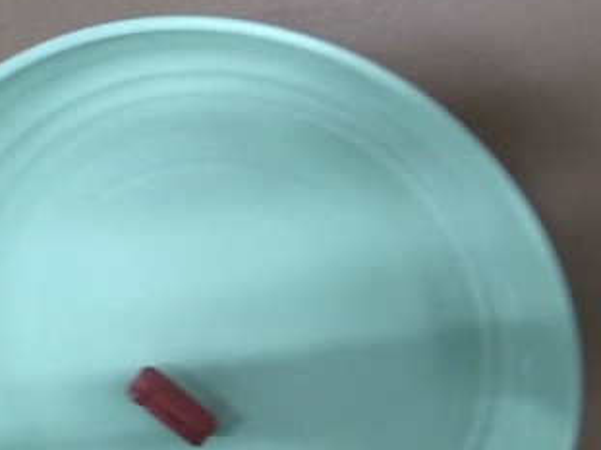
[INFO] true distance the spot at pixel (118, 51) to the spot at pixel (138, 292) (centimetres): 7.1
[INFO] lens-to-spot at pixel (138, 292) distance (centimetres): 21.7
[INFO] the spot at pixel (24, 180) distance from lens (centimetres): 20.9
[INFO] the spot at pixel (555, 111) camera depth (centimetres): 19.7
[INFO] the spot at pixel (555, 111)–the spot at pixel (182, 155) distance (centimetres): 10.0
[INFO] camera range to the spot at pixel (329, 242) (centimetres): 20.7
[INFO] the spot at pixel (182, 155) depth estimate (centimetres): 20.5
